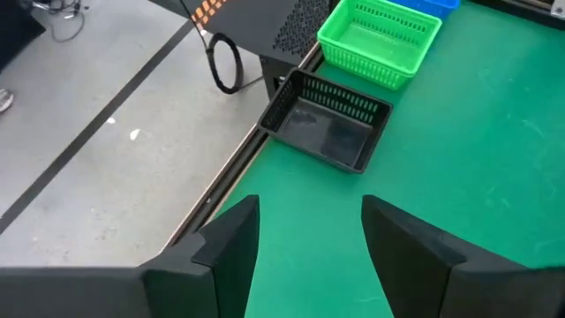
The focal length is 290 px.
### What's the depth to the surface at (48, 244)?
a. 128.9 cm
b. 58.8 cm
a

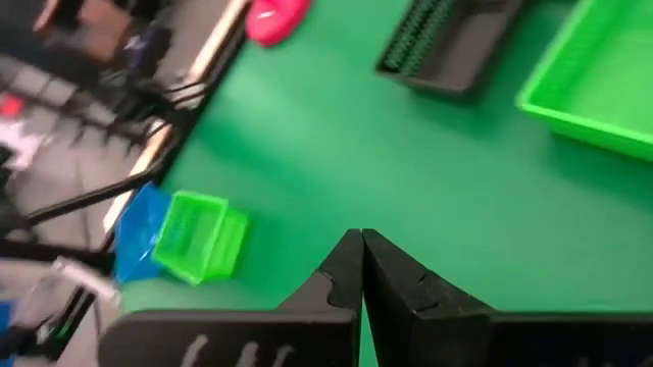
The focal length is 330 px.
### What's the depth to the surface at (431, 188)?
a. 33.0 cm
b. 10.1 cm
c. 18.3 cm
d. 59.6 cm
a

